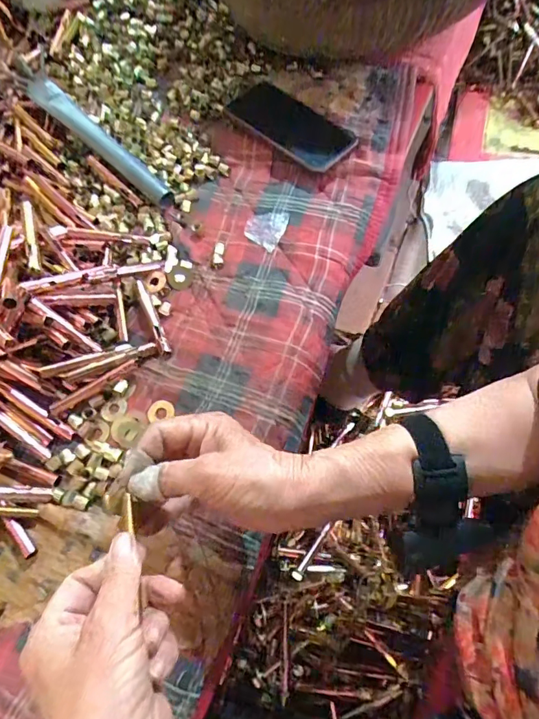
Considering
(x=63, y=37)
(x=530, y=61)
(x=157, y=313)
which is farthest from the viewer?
(x=530, y=61)

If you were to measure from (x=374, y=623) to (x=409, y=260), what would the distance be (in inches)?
32.14

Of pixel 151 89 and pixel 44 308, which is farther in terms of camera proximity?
pixel 151 89

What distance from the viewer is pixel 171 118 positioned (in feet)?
1.85

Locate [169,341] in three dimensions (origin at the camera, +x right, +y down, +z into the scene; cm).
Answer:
(-9.9, -1.8, 45.0)

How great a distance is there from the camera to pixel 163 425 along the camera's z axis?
0.32 meters

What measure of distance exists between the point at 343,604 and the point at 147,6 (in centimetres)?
81.1

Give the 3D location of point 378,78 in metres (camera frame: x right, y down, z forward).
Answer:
(0.134, -0.348, 0.563)

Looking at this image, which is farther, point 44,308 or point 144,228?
point 144,228

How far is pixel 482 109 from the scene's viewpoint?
1362 mm

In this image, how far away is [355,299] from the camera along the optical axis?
39.19 inches

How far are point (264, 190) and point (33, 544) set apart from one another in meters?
0.42

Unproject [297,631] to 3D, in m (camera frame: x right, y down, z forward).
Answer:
(0.031, 0.299, 0.500)

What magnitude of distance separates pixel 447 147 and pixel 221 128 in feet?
3.57

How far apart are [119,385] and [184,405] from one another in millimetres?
66

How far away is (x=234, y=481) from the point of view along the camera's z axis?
28.3cm

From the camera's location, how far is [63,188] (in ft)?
1.65

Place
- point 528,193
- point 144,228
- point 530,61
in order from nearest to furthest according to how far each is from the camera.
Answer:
1. point 528,193
2. point 144,228
3. point 530,61

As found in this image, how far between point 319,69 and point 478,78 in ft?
3.51

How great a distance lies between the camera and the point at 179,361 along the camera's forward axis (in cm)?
44.0

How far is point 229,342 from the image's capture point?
1.458 ft

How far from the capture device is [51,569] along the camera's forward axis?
1.209 ft

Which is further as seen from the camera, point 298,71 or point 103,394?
point 298,71
